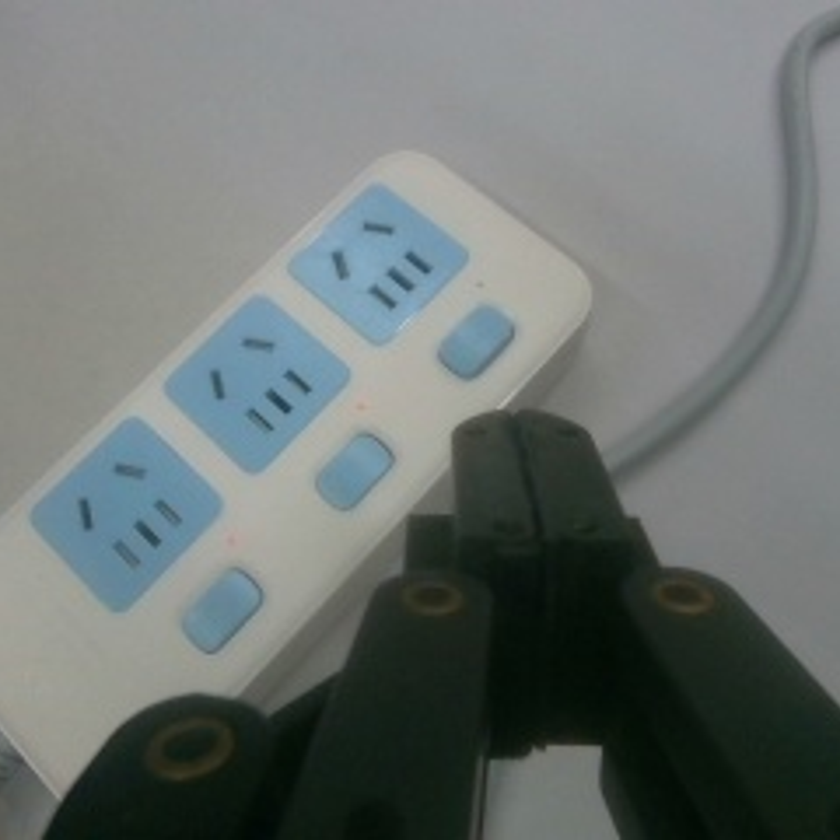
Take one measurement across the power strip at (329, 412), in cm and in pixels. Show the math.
True span ≈ 16.3 cm
Opposite edges: (4, 728), (521, 226)
Apparent span = sqrt((521 - 4)^2 + (728 - 226)^2) = 721 px
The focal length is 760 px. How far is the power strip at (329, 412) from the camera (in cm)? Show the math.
Depth = focal length * true span / apparent span = 760 * 16.3 / 721 = 17.2 cm
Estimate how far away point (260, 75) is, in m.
0.244
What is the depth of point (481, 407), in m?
0.177
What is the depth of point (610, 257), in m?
0.218
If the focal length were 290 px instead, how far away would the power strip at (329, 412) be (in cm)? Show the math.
Depth = focal length * true span / apparent span = 290 * 16.3 / 721 = 6.6 cm
